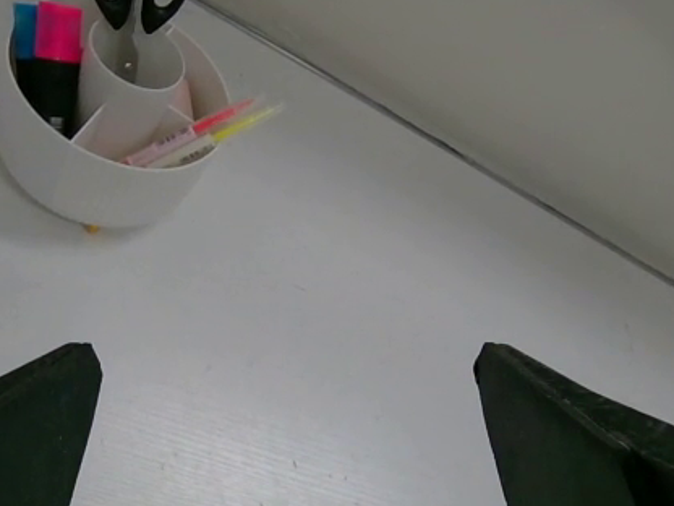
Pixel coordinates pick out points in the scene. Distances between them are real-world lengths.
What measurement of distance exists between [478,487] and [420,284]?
0.631 feet

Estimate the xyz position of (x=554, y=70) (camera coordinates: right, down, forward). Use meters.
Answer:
(0.231, -0.193, 0.693)

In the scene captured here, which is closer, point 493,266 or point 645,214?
point 493,266

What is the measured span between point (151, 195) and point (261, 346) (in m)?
0.143

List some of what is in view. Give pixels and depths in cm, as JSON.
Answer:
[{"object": "tub", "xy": [89, 177], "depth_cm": 38.9}]

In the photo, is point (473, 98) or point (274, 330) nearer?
point (274, 330)

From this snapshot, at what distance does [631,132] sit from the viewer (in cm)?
74.2

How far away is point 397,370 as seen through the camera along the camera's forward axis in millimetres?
547

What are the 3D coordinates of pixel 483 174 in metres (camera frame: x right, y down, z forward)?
(0.175, -0.094, 0.775)

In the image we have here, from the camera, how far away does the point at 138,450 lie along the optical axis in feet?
1.298

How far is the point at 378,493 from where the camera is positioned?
1.560 feet

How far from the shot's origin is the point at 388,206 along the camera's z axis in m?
0.648

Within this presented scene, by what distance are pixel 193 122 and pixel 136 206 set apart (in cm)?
7.0

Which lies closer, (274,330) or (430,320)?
(274,330)

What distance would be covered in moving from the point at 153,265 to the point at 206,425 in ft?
0.413

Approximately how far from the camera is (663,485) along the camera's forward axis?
72 millimetres

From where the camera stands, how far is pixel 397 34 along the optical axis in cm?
68.5

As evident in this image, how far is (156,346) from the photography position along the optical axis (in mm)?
438
